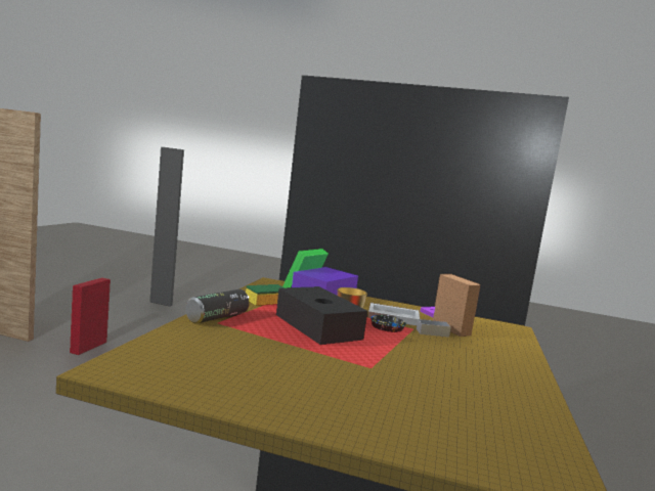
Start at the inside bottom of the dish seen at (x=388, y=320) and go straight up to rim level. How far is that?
0.4 in
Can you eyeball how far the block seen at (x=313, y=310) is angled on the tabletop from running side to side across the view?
57 degrees
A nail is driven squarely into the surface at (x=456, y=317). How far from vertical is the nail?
90 degrees
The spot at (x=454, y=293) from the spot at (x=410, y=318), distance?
4.6 in
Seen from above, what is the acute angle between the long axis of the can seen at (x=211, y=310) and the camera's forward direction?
35 degrees
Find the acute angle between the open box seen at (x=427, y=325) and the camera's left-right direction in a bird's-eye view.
3 degrees
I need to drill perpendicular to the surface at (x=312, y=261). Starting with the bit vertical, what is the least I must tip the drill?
69 degrees
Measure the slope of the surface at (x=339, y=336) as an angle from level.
90 degrees
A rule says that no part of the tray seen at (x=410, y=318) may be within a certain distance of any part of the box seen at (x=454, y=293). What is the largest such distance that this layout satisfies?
1.3 in
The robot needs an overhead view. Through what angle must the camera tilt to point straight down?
81 degrees
